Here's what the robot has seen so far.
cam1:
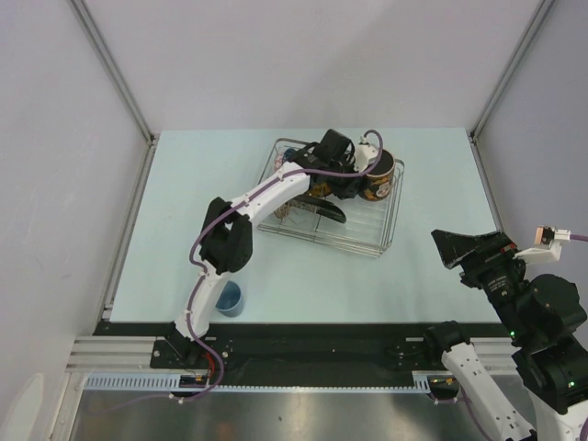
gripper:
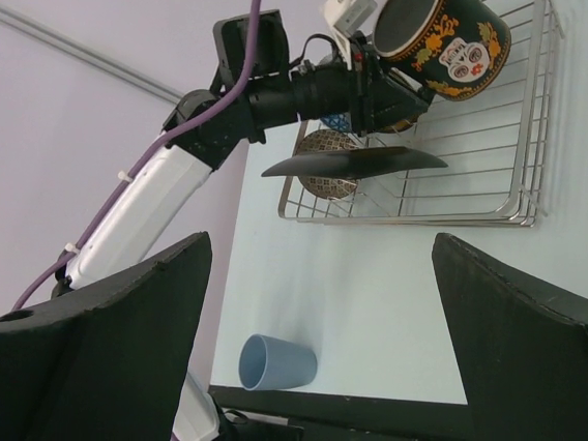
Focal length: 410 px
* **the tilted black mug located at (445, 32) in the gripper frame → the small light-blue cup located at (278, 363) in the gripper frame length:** 479 millimeters
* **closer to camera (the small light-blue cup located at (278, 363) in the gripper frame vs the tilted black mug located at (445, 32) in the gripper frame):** The tilted black mug
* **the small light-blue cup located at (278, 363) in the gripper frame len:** 120 millimeters
